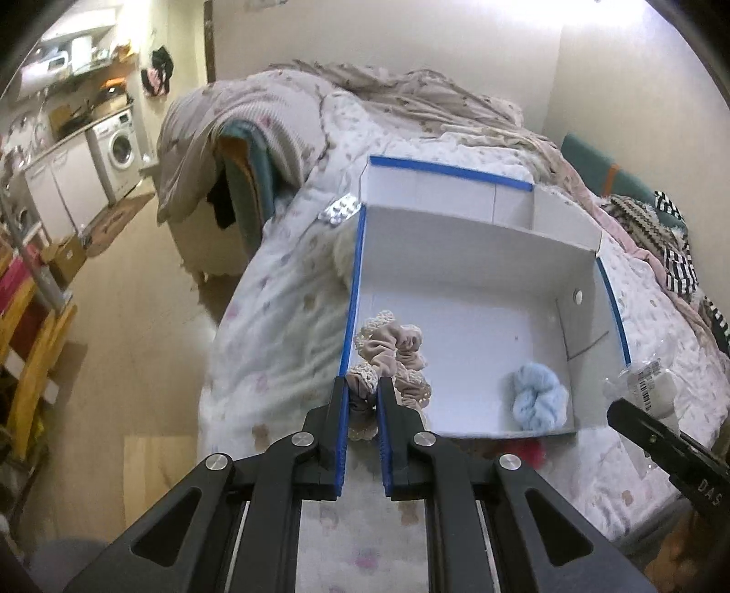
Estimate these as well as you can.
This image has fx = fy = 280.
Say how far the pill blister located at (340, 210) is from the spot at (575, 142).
148.8 cm
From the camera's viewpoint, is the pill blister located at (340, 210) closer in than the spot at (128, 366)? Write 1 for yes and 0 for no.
1
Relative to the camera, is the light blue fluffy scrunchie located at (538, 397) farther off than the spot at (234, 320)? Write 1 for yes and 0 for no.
0
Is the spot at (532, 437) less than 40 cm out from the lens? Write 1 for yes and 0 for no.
1
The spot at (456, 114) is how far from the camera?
109.4 cm
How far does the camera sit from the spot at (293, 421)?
28.7 cm
